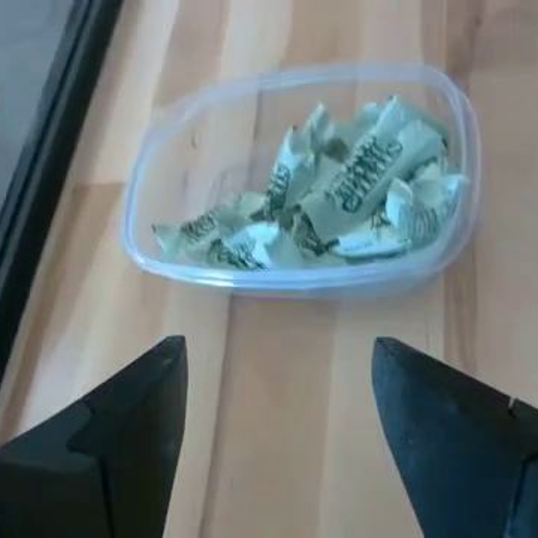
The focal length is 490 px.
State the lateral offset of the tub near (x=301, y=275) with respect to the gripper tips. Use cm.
Right by 1.3 cm.
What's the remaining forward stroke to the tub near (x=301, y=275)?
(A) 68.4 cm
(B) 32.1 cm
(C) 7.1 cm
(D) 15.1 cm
(C) 7.1 cm
